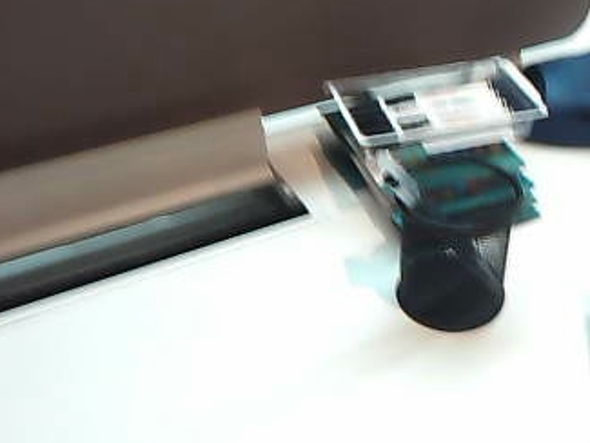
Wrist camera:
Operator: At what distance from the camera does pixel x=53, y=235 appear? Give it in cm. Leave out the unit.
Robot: 70.9
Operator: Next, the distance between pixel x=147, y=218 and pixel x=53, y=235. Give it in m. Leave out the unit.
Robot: 0.074
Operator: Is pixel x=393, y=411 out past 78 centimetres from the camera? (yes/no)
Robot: no
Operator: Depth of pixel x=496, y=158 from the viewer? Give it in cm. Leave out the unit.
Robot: 69.2
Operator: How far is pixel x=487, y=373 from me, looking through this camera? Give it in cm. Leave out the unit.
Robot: 56.1
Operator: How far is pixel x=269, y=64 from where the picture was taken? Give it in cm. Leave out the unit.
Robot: 76.0
